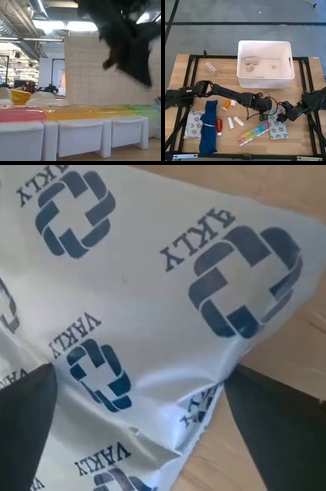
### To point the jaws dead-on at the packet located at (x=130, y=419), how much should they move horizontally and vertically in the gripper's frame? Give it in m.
0.007 m left, 0.009 m down.

